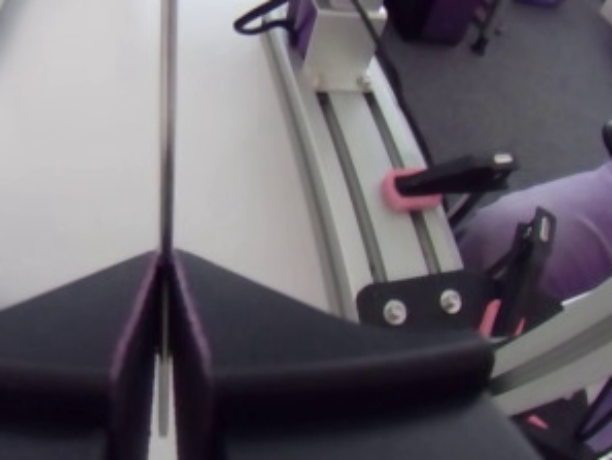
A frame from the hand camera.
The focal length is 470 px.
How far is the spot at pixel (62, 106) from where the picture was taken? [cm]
32.2 cm
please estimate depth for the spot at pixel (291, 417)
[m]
0.046 m
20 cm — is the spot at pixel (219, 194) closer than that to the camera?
nope
